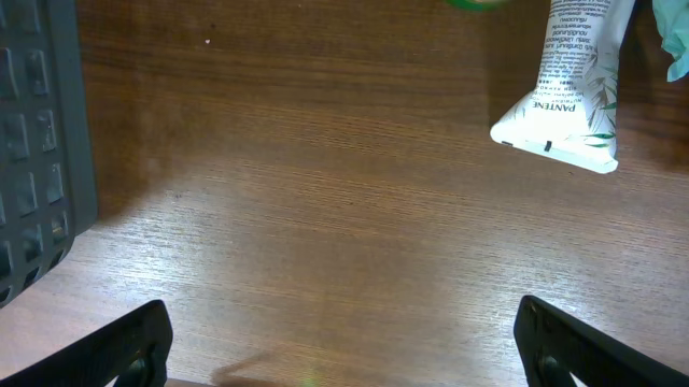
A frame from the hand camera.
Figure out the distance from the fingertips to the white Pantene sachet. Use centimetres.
18.3
